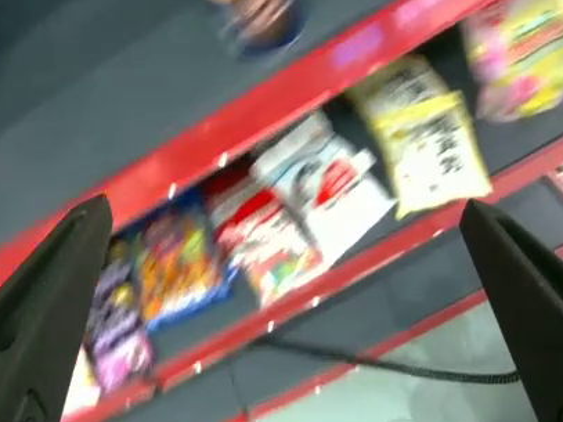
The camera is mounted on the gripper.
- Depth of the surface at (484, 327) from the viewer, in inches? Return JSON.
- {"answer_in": 42.5}
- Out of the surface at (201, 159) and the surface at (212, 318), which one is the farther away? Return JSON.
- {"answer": "surface at (212, 318)"}
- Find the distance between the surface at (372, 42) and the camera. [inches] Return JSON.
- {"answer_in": 14.8}
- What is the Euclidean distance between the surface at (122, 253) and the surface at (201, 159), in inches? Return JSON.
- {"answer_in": 20.2}
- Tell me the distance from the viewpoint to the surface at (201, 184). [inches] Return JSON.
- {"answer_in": 34.2}
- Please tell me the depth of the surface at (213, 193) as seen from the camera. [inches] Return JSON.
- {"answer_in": 33.4}
